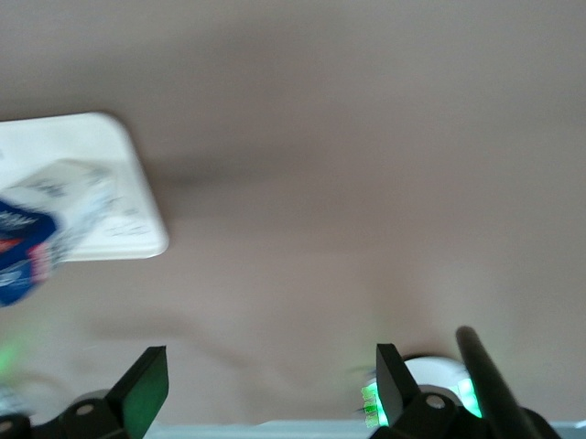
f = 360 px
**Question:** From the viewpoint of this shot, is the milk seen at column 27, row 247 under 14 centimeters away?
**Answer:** no

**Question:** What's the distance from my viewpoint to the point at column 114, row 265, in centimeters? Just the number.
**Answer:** 56.5

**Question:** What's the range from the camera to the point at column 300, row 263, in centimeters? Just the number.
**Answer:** 52.7

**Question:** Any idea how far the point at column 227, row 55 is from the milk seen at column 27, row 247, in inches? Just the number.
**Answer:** 10.9

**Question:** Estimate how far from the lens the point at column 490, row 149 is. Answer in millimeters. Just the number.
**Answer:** 403

